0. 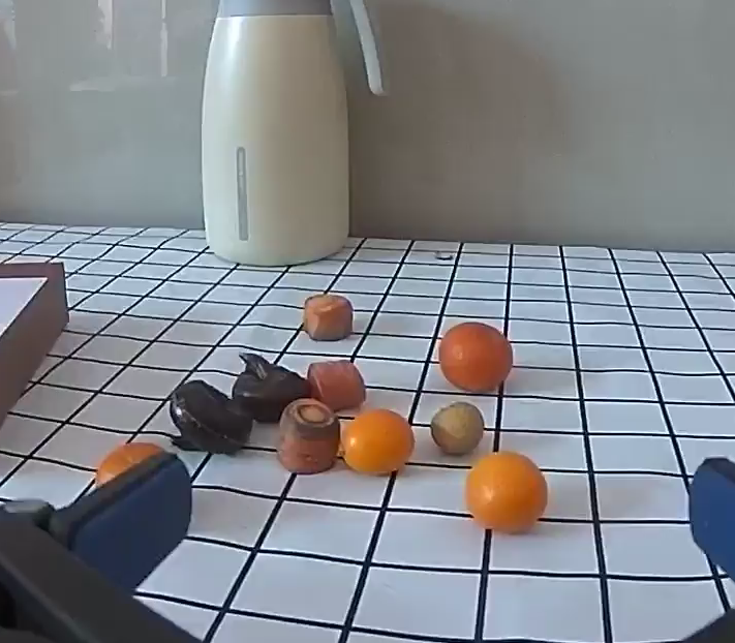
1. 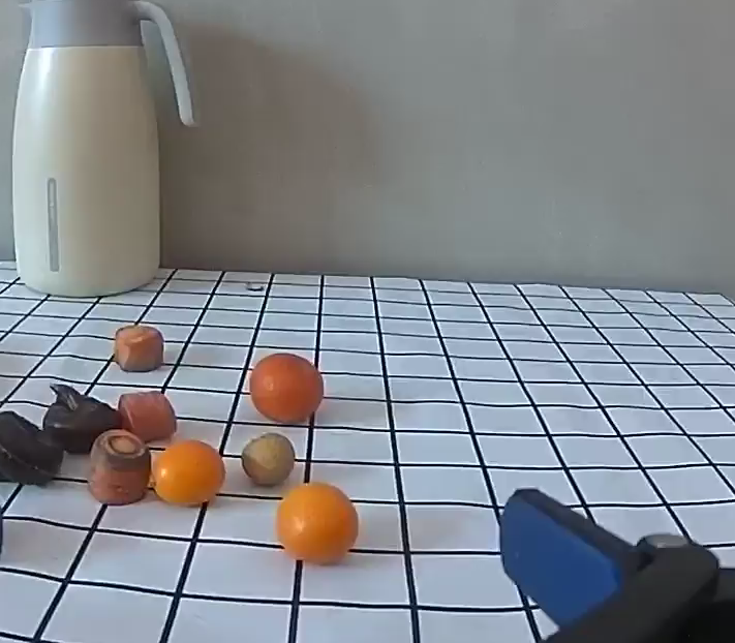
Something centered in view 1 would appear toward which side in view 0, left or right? right
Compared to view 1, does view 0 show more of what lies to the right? no
